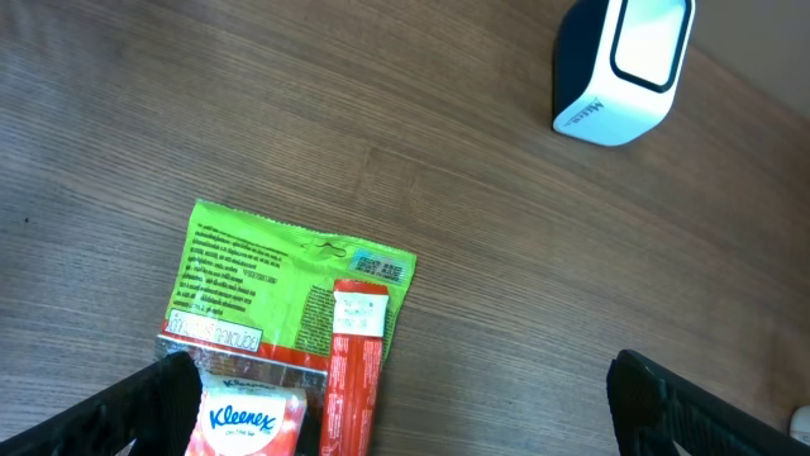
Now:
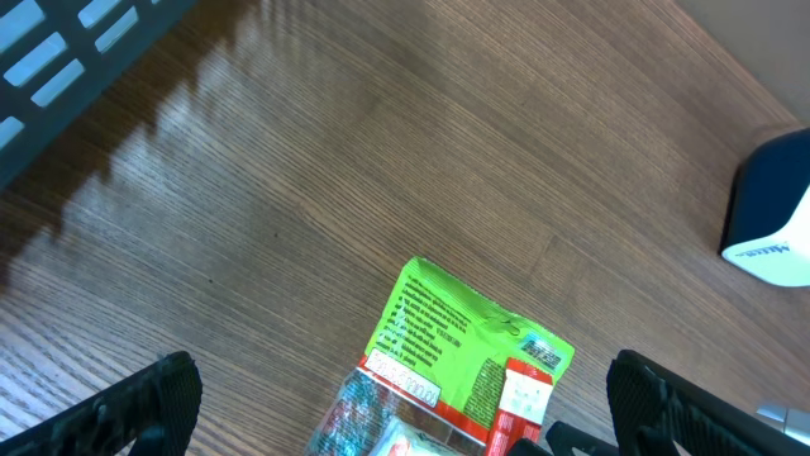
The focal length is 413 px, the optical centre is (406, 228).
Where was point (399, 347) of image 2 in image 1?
[199, 300]
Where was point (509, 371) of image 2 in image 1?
[337, 293]
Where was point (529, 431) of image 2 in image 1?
[370, 346]
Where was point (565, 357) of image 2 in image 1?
[406, 265]
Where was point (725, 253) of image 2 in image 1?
[556, 126]
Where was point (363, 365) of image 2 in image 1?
[164, 330]
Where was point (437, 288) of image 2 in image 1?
[236, 229]
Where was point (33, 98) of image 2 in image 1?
out of view
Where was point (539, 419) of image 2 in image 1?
[378, 331]
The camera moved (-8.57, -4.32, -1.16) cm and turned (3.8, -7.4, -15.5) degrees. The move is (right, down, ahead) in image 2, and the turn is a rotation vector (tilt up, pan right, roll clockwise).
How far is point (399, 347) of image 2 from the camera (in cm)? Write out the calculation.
Same point in image 1: (199, 300)
Lens distortion: small
Corrected for the turn = (199, 300) rotated by (-3.8, 7.4, 15.5) degrees = (246, 275)
Parallax in x = 246 - 399 = -153 px
Pixels from centre = 246 - 406 = -160 px
Depth = (focal length · move right - pixels from centre · move ahead) / parallax = (413 · (-8.57) - (-160) · (-1.16)) / (-153) = (-3539.41 - 185.6) / (-153) = -3725.01 / (-153) = 24.3 cm
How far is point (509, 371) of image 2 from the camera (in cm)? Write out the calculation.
Same point in image 1: (337, 293)
Lens distortion: small
Corrected for the turn = (337, 293) rotated by (-3.8, 7.4, 15.5) degrees = (371, 306)
Parallax in x = 371 - 509 = -138 px
Pixels from centre = 371 - 406 = -35 px
Depth = (focal length · move right - pixels from centre · move ahead) / parallax = (413 · (-8.57) - (-35) · (-1.16)) / (-138) = (-3539.41 - 40.6) / (-138) = -3580.01 / (-138) = 25.9 cm
